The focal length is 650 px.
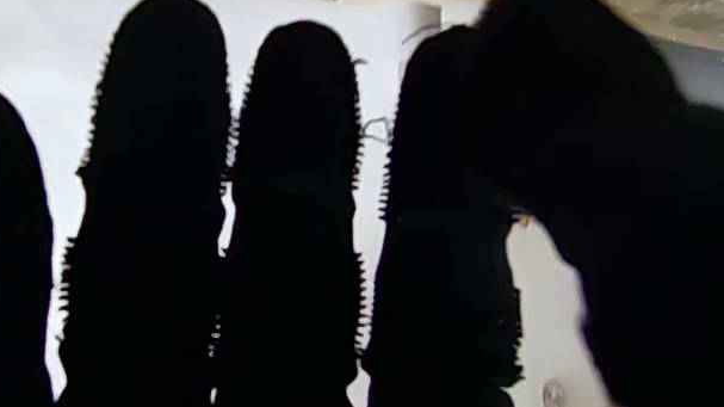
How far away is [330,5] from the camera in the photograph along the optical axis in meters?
0.50

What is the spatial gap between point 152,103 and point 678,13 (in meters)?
0.61

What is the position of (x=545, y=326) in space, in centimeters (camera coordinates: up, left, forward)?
(-11.1, -16.2, 61.9)

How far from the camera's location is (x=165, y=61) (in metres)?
0.09

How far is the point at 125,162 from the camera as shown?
0.291 feet

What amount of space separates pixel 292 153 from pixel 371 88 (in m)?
0.43

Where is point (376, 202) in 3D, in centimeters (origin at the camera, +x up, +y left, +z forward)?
(0.1, -0.9, 51.6)

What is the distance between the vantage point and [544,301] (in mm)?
619

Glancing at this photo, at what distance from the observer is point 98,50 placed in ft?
1.23

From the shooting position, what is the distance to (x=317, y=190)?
0.330 feet

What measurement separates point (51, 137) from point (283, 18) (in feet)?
0.62

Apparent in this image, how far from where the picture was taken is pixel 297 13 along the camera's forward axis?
18.65 inches

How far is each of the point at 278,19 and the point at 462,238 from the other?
39.2 cm

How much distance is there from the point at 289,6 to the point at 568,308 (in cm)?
38.2

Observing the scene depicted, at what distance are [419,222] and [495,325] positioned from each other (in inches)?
0.77

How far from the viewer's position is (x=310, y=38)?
0.10 metres

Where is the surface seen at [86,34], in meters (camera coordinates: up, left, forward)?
(0.101, 0.164, 0.371)

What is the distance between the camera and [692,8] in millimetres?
592
